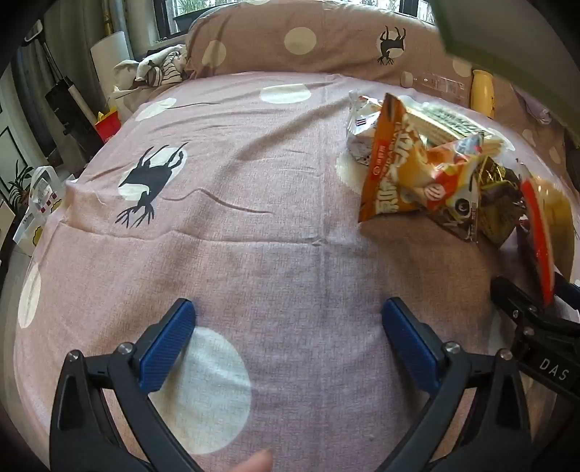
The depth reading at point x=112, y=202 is 14.4 centimetres.
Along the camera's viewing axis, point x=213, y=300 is 10.6 centimetres out.
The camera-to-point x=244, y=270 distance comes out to 11.6 centimetres.
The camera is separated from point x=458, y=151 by 10.3 centimetres.
